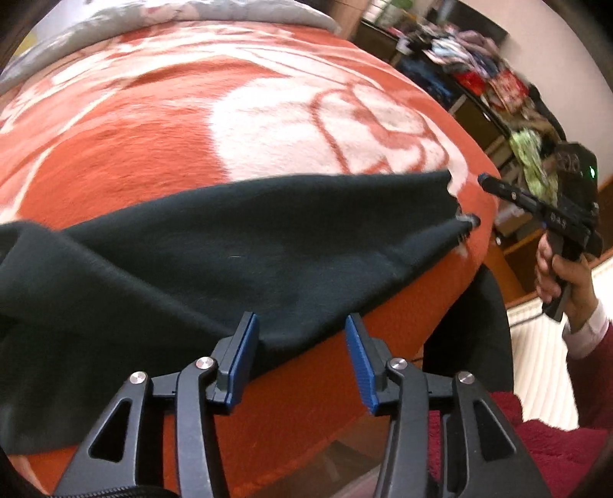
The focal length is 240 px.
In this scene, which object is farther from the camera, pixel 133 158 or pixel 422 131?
pixel 422 131

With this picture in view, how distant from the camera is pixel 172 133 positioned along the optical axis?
0.224 meters

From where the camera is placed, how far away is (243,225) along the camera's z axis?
0.557ft

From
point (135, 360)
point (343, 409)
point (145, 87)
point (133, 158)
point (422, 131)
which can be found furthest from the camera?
point (422, 131)

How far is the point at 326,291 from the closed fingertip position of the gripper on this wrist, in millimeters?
54

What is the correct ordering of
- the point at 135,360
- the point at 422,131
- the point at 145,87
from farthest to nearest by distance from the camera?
the point at 422,131
the point at 145,87
the point at 135,360

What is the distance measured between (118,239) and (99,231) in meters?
0.018

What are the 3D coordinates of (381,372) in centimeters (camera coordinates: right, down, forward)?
(2.8, 4.1, 7.3)

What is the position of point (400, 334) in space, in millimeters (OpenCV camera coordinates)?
(95, 73, 204)

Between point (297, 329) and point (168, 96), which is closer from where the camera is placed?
point (297, 329)

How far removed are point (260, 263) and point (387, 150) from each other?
280 millimetres

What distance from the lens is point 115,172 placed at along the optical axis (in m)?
0.183

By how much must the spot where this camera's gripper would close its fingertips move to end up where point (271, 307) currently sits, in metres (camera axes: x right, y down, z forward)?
(-0.021, 0.000, 0.033)

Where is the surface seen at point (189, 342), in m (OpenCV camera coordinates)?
(-0.070, 0.053, 0.130)

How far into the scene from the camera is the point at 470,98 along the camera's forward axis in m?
1.029

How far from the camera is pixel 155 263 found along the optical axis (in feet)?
0.453

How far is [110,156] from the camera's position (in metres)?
0.187

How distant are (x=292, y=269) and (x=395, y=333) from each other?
0.116 meters

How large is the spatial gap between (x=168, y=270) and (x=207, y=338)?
5.2 centimetres

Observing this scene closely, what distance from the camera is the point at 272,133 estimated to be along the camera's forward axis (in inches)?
10.45

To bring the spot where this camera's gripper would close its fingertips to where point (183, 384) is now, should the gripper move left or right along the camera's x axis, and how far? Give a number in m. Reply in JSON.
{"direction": "left", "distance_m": 0.039}

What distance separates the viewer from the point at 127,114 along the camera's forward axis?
0.216 metres

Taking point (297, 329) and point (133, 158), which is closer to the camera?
point (297, 329)

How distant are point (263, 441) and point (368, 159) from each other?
33.5 cm

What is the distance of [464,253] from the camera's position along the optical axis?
0.922ft

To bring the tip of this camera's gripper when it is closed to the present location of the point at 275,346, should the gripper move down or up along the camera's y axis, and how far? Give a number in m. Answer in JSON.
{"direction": "down", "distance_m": 0.024}
